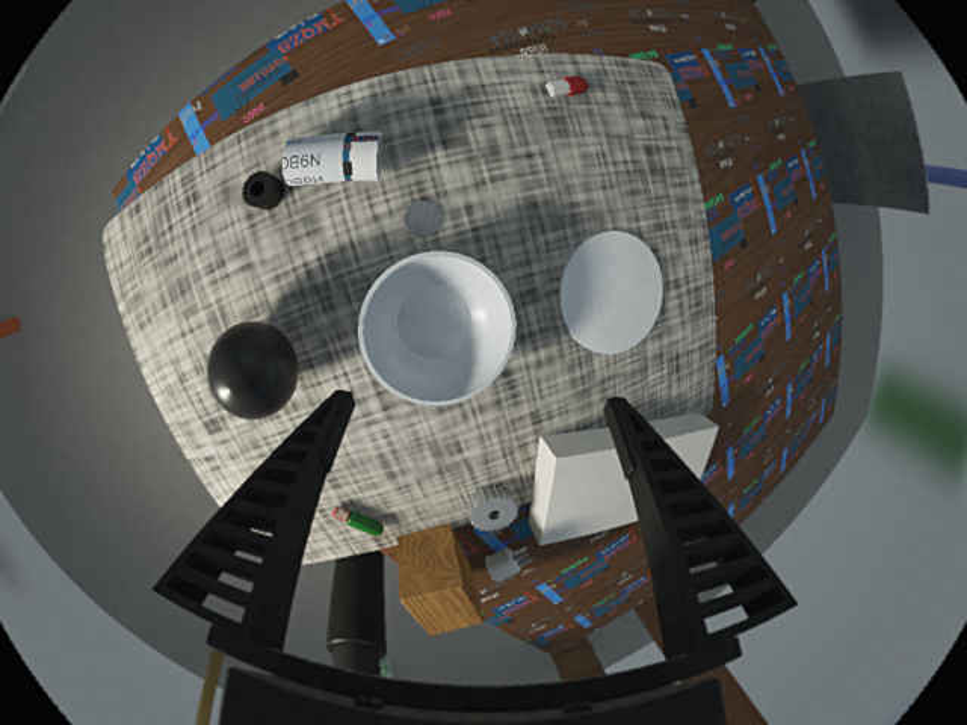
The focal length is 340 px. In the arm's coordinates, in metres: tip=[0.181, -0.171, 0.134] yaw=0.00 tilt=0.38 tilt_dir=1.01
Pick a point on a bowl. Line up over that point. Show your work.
Bowl: pixel (437, 328)
Spot straight below the gripper: (444, 327)
Offset right in the image ≈ -0.005 m
Offset up in the image ≈ 0.000 m
Image right, in the arm's axes = (cos(yaw), sin(yaw)) = (cos(0.00), sin(0.00)) = (1.000, 0.000)
Image up, in the arm's axes = (-sin(yaw), cos(yaw)) = (0.000, 1.000)
Move = offset right * image right + offset up * image up = -0.005 * (1.000, 0.000) + 0.000 * (0.000, 1.000) = (-0.005, 0.000) m
Target = tip + move = (0.181, -0.171) + (-0.005, 0.000) = (0.176, -0.171) m
Length of the move = sqrt((-0.005)^2 + 0.000^2) = 0.005 m
Already lined up (within 0.02 m)? 0.005 < 0.02, so yes
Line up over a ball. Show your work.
Ball: pixel (253, 370)
Spot straight below the gripper: (444, 327)
Offset right in the image ≈ -0.120 m
Offset up in the image ≈ -0.007 m
Image right, in the arm's axes = (cos(yaw), sin(yaw)) = (cos(0.00), sin(0.00)) = (1.000, 0.000)
Image up, in the arm's axes = (-sin(yaw), cos(yaw)) = (0.000, 1.000)
Move = offset right * image right + offset up * image up = -0.120 * (1.000, 0.000) + (-0.007) * (0.000, 1.000) = (-0.120, -0.007) m
Target = tip + move = (0.181, -0.171) + (-0.120, -0.007) = (0.061, -0.178) m
Length of the move = sqrt((-0.120)^2 + (-0.007)^2) = 0.120 m
Already lined up (within 0.02 m)? 0.120 >= 0.02, so no
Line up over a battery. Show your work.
Battery: pixel (333, 157)
Spot straight below the gripper: (444, 327)
Offset right in the image ≈ -0.073 m
Offset up in the image ≈ 0.116 m
Image right, in the arm's axes = (cos(yaw), sin(yaw)) = (cos(0.00), sin(0.00)) = (1.000, 0.000)
Image up, in the arm's axes = (-sin(yaw), cos(yaw)) = (0.000, 1.000)
Move = offset right * image right + offset up * image up = -0.073 * (1.000, 0.000) + 0.116 * (0.000, 1.000) = (-0.073, 0.116) m
Target = tip + move = (0.181, -0.171) + (-0.073, 0.116) = (0.108, -0.055) m
Length of the move = sqrt((-0.073)^2 + 0.116^2) = 0.137 m
Already lined up (within 0.02 m)? 0.137 >= 0.02, so no
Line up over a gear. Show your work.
Gear: pixel (490, 502)
Spot straight below the gripper: (444, 327)
Offset right in the image ≈ 0.036 m
Offset up in the image ≈ -0.152 m
Image right, in the arm's axes = (cos(yaw), sin(yaw)) = (cos(0.00), sin(0.00)) = (1.000, 0.000)
Image up, in the arm's axes = (-sin(yaw), cos(yaw)) = (0.000, 1.000)
Move = offset right * image right + offset up * image up = 0.036 * (1.000, 0.000) + (-0.152) * (0.000, 1.000) = (0.036, -0.152) m
Target = tip + move = (0.181, -0.171) + (0.036, -0.152) = (0.217, -0.323) m
Length of the move = sqrt(0.036^2 + (-0.152)^2) = 0.156 m
Already lined up (within 0.02 m)? 0.156 >= 0.02, so no
